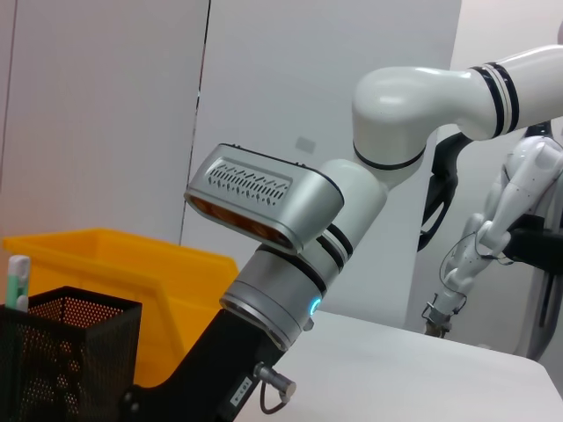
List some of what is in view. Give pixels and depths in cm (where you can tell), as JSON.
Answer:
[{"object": "black mesh pen holder", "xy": [66, 352]}, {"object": "art knife", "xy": [18, 280], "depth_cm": 37.3}]

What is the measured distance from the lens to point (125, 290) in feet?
1.544

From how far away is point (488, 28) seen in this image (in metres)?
2.308

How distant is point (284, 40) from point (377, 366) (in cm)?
52.1

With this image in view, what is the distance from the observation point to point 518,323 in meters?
2.356

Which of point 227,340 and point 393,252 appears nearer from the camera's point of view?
point 227,340

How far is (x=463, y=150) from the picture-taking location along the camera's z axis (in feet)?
7.870

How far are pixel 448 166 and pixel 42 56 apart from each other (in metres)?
1.744

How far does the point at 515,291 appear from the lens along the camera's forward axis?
2.351 metres

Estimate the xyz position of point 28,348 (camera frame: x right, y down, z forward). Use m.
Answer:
(-0.166, 0.091, 0.364)

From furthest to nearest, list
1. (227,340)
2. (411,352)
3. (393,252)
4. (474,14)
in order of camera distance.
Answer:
(474,14)
(393,252)
(411,352)
(227,340)

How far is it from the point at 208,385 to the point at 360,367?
1.172 feet

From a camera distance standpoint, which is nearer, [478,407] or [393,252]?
[478,407]

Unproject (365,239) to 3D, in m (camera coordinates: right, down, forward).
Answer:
(0.142, 0.042, 0.853)

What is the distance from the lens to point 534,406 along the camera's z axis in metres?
0.599

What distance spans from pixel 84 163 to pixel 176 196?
9.64 inches

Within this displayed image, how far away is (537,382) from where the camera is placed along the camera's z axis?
671 mm

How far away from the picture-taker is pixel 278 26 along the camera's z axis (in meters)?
0.865
